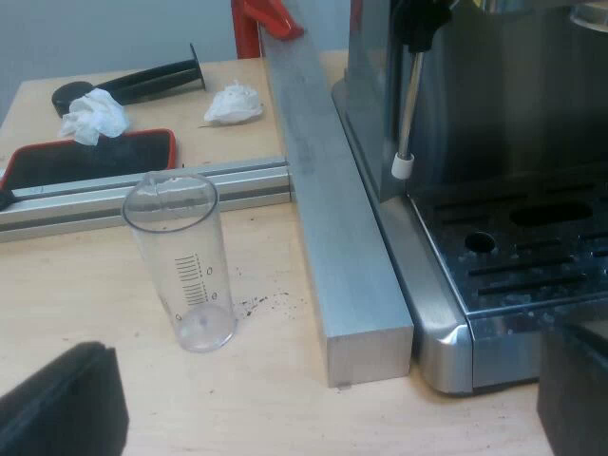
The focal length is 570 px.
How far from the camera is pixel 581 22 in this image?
0.901ft

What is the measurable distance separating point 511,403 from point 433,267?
8.9 cm

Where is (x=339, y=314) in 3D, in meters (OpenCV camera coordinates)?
(0.016, 0.041, 0.328)

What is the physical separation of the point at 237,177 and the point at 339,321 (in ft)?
0.607

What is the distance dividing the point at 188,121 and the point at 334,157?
19.9 cm

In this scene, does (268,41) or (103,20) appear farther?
(103,20)

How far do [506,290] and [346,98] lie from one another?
231 millimetres

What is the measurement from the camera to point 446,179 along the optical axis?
0.393 metres

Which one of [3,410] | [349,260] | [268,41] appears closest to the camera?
[3,410]

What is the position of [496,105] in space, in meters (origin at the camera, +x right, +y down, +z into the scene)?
(0.115, -0.085, 0.362)

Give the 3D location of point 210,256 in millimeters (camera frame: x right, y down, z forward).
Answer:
(-56, 8, 320)

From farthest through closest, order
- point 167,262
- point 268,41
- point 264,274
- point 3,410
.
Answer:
point 268,41 > point 264,274 > point 167,262 > point 3,410

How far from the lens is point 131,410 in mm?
343

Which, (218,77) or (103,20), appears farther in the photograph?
(103,20)

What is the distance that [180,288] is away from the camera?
0.325m

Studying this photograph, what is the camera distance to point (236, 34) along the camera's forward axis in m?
0.664

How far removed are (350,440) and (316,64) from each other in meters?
0.364

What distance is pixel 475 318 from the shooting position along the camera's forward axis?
1.027 ft

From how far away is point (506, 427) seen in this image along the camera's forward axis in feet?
1.066

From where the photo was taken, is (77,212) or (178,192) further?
(77,212)

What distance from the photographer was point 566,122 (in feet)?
1.249

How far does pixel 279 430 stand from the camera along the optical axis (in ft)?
1.080

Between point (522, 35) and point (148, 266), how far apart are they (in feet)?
0.821
